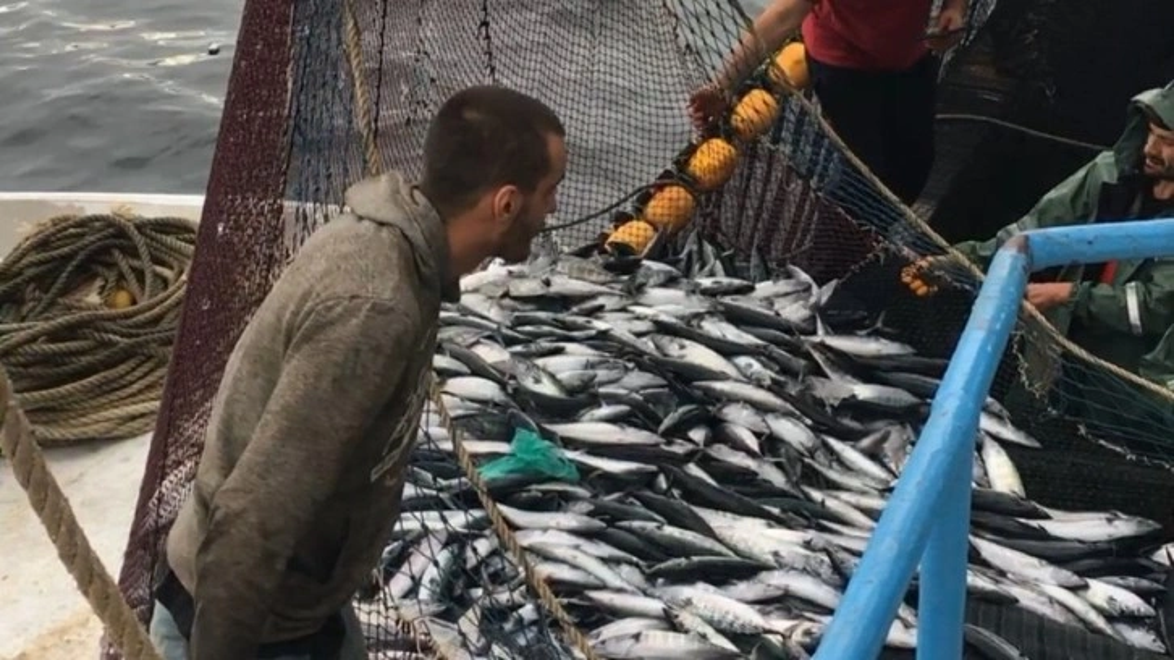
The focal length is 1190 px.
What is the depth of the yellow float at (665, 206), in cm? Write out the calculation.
Opposite edges: (687, 189), (655, 227)
Real span: about 27.8 cm
Span in pixels = sqrt((687 - 655)^2 + (227 - 189)^2) = 50 px
Depth = focal length * real span / span in pixels = 1190 * 27.8 / 50 = 661.6 cm
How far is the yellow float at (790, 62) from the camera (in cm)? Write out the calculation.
Opposite edges: (791, 42), (791, 90)
Real span: about 27.2 cm
Span in pixels = 90 - 42 = 48 px
Depth = focal length * real span / span in pixels = 1190 * 27.2 / 48 = 674.3 cm
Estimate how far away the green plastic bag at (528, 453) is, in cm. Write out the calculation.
Opposite edges: (479, 468), (577, 469)
Real span: about 37.9 cm
Span in pixels = sqrt((577 - 479)^2 + (469 - 468)^2) = 98 px
Depth = focal length * real span / span in pixels = 1190 * 37.9 / 98 = 460.2 cm
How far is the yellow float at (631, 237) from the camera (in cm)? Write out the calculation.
Opposite edges: (607, 237), (656, 237)
Real span: about 27.1 cm
Span in pixels = 656 - 607 = 49 px
Depth = focal length * real span / span in pixels = 1190 * 27.1 / 49 = 658.1 cm
